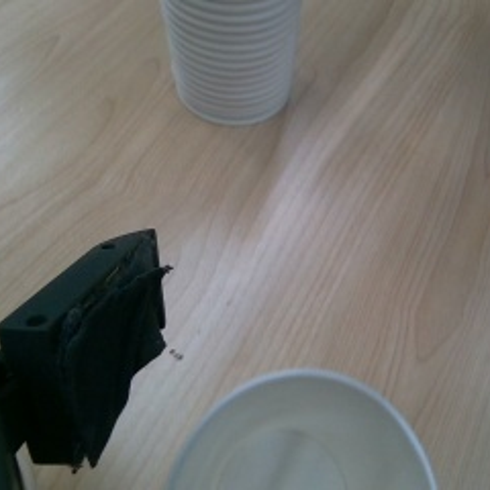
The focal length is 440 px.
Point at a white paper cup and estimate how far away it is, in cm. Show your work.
Pixel: (303, 433)
Endpoints: (197, 429), (411, 429)
Apparent size = 411 - 197 = 214 px
Actual size ≈ 9.3 cm
Depth = focal length · actual size / apparent size = 440 · 9.3 / 214 = 19.1 cm
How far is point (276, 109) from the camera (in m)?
0.271
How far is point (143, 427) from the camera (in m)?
0.186
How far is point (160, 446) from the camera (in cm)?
18.3
